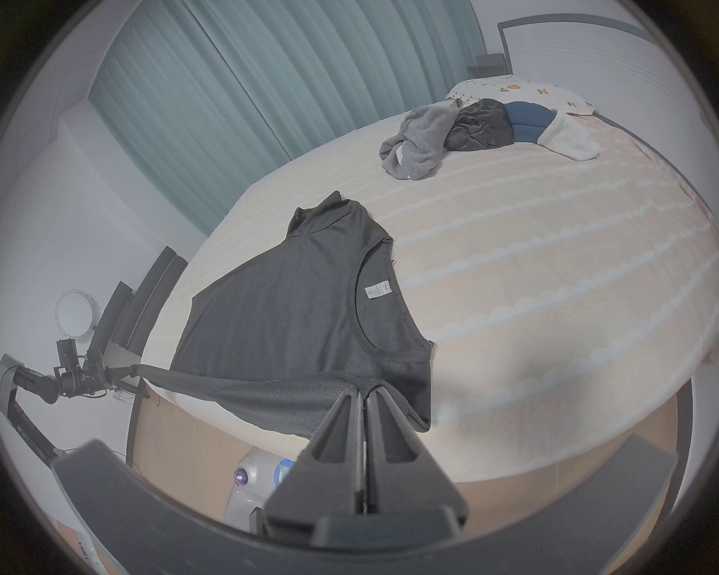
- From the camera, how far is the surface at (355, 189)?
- Looks like 453 millimetres.
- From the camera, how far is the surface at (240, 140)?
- Looks like 1270 millimetres.
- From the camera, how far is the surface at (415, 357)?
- Looks like 185 millimetres.
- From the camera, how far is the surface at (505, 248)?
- Looks like 209 millimetres.
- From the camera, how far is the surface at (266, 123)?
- Looks like 1175 millimetres.
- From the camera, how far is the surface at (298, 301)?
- Looks like 301 millimetres.
